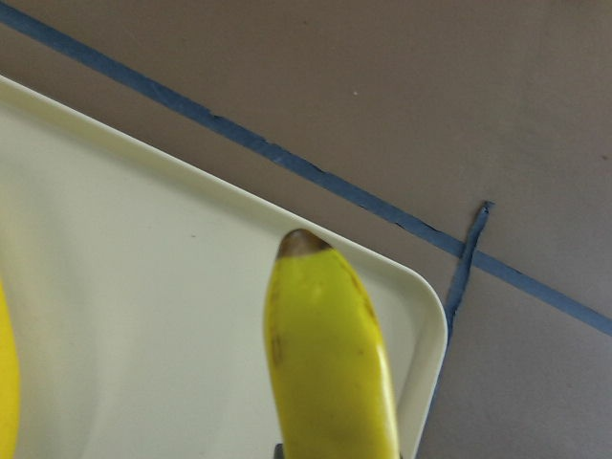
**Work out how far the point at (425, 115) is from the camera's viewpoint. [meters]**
0.272

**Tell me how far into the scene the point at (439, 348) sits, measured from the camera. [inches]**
9.4

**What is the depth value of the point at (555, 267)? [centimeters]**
28.1

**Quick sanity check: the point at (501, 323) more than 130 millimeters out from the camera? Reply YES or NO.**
YES

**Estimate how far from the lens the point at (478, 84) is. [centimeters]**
28.6

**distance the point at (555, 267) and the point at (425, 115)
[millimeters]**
127

